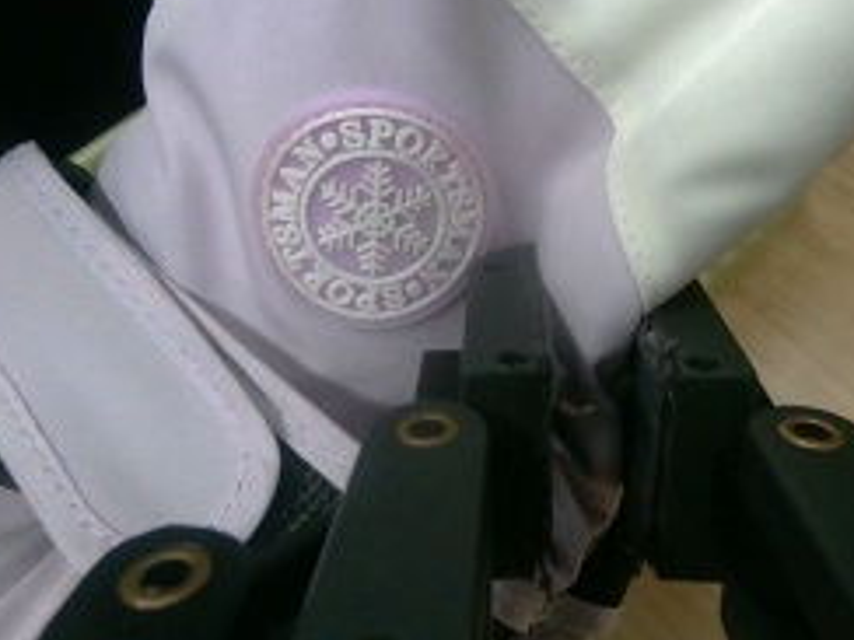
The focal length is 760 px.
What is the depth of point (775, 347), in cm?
29.3
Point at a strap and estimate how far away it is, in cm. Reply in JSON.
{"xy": [89, 368], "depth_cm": 8.8}
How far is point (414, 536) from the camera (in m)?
0.06
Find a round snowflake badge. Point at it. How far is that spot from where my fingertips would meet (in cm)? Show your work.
Where the fingertips would meet: at (559, 323), depth ≈ 11.2 cm
Round snowflake badge: at (372, 215), depth ≈ 9.0 cm
Forward = object depth - fingertip depth = 9.0 - 11.2 = -2.2 cm
Right of the fingertips ≈ -2.4 cm
Down from the fingertips ≈ -1.4 cm
Distance = √(forward² + right² + down²) = √((-2.2)² + (-2.4)² + (-1.4)²) = 3.5 cm
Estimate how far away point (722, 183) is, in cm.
8.7
